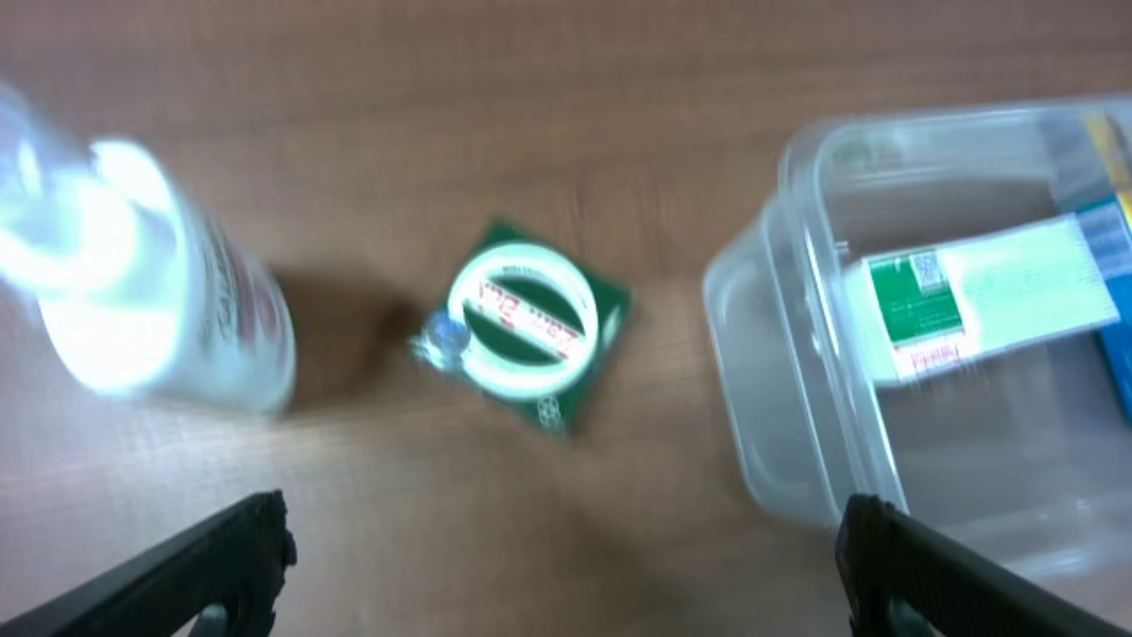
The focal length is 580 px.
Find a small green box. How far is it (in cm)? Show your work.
Pixel: (520, 333)
Edge pixels: (454, 284), (600, 367)
Size in the image = √((600 − 454)² + (367 − 284)²) = 168 px
True size ≈ 6.2 cm
Distance = focal length × true size ÷ size in the image = 580 × 6.2 ÷ 168 = 21.4 cm
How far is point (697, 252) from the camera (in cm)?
26.0
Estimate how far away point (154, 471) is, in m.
0.206
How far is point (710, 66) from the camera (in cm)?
28.5
